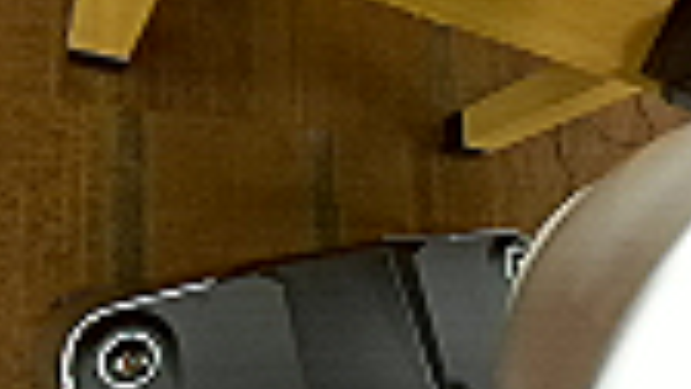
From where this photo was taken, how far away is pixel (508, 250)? I'd say 82.8 centimetres.
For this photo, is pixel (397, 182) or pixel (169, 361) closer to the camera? Pixel (169, 361) sits closer.
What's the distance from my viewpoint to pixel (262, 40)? Somewhere near 102.1 centimetres.
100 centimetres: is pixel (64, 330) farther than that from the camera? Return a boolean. false
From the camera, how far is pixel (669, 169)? About 11.8 centimetres from the camera.
